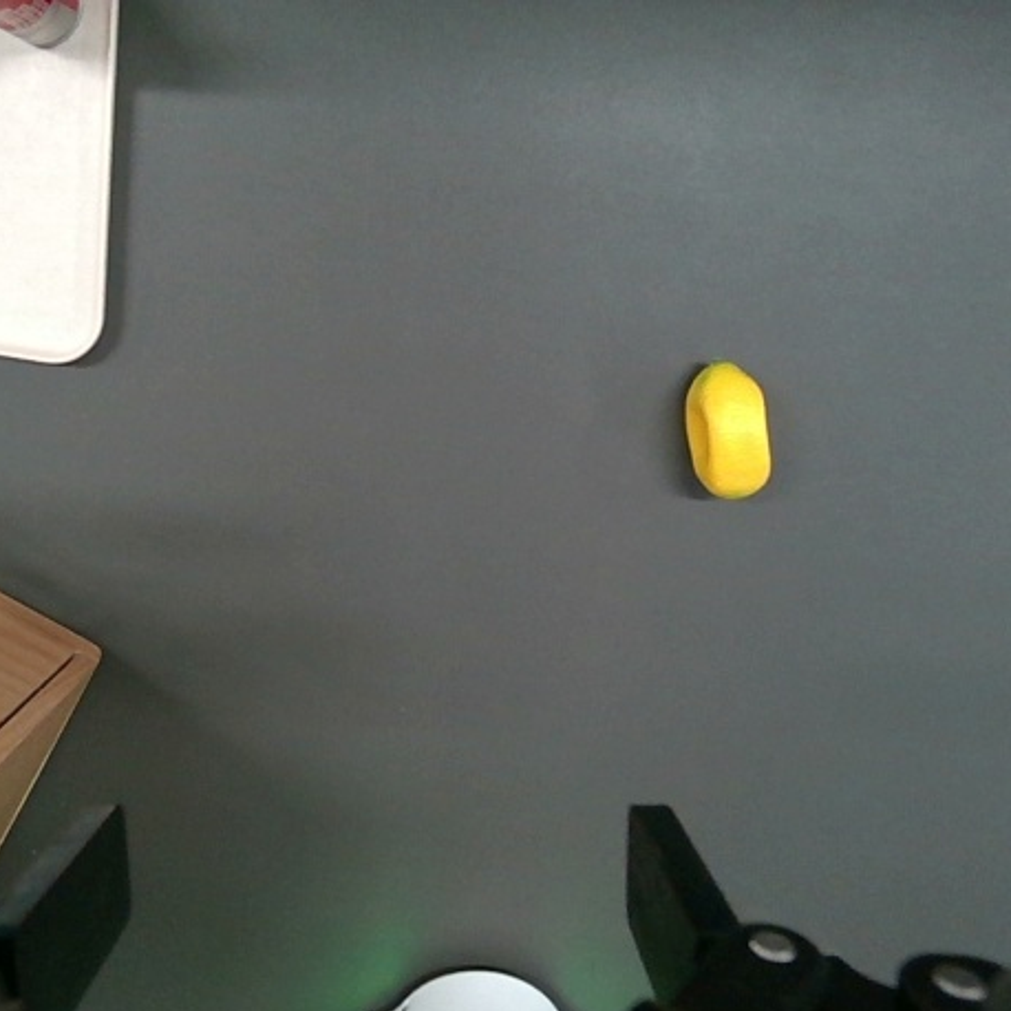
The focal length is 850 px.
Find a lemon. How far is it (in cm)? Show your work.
Location: (727, 424)
Endpoints: (728, 363), (728, 497)
Span in pixels = 497 - 363 = 134 px
True span ~ 8.2 cm
Depth = focal length * true span / span in pixels = 850 * 8.2 / 134 = 52.0 cm
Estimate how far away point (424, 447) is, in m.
0.563
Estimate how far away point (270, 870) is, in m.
0.658
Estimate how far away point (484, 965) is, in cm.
67.9
